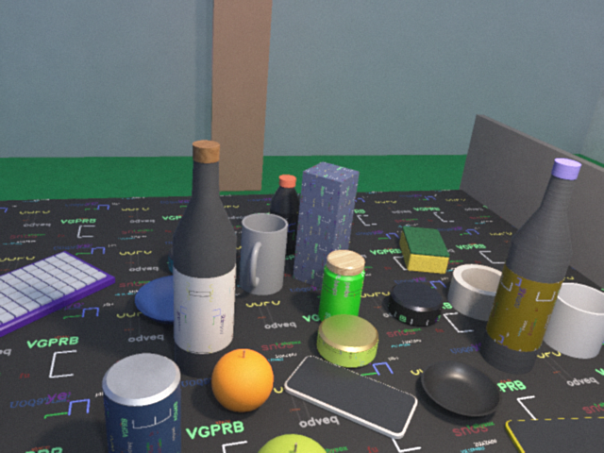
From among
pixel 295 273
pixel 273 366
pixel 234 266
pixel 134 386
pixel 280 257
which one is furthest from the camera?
pixel 295 273

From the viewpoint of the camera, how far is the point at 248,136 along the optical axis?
285.1cm

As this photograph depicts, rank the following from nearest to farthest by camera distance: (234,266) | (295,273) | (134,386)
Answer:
(134,386)
(234,266)
(295,273)

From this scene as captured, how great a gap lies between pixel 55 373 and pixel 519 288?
60.8 centimetres

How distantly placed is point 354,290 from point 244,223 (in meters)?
0.217

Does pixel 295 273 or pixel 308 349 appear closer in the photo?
pixel 308 349

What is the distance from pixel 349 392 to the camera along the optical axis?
675 mm

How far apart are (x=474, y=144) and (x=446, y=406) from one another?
858mm

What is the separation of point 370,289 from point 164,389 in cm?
48.4

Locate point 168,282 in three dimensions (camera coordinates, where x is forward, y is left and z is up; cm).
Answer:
(85.0, 21.4, -9.0)

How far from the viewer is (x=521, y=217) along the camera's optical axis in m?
1.204

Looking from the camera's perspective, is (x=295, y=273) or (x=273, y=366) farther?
(x=295, y=273)

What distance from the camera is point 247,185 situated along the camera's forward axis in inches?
117.07

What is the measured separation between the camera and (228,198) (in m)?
1.228

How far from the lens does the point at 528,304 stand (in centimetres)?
70.1

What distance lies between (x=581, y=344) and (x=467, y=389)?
214 mm

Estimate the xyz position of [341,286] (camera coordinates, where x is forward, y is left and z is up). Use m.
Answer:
(0.768, -0.057, -0.087)

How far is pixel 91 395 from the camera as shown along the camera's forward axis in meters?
0.641

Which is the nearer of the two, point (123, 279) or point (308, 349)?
point (308, 349)

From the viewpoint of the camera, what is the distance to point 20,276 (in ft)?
2.720

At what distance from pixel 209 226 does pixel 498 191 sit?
89.0 cm

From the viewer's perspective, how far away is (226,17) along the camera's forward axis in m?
2.563

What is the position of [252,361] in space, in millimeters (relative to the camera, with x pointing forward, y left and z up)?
(622, 58, -159)
